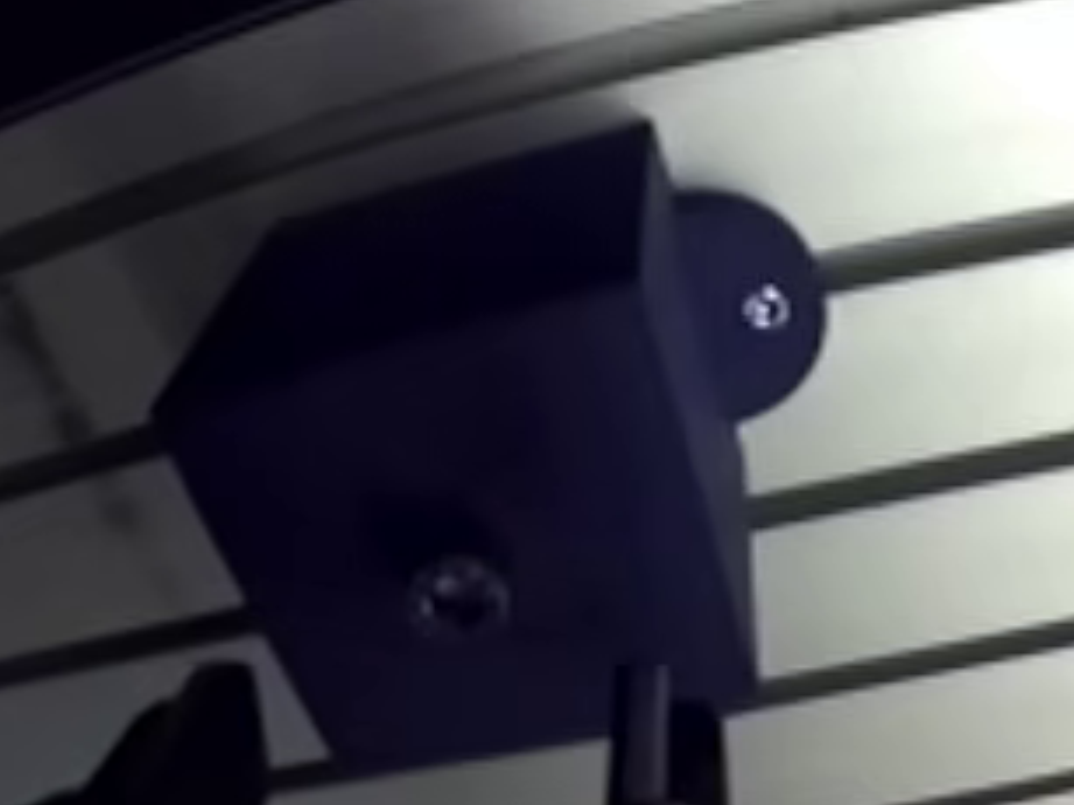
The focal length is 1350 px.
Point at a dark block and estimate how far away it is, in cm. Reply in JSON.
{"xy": [446, 421], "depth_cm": 18.4}
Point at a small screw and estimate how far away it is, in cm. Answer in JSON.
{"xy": [764, 302], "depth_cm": 23.7}
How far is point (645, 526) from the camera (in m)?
0.195
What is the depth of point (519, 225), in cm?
20.1
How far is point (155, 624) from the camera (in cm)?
30.8
